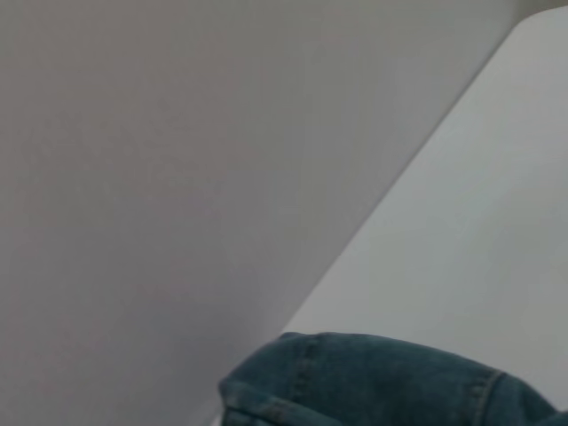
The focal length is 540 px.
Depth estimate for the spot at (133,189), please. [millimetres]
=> Roughly 311 millimetres.
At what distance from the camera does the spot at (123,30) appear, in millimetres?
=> Approximately 296 millimetres.
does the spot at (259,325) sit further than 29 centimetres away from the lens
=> yep
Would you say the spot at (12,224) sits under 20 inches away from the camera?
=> yep
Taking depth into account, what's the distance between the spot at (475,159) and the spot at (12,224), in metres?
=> Close to 0.339 metres.
